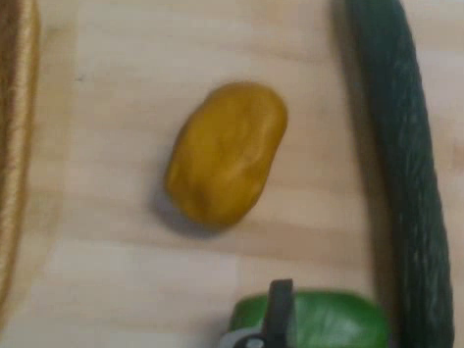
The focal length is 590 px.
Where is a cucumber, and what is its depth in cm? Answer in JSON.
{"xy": [380, 29], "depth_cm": 38.8}
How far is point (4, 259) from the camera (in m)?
0.297
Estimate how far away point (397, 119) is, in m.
0.371
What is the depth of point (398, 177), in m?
0.363
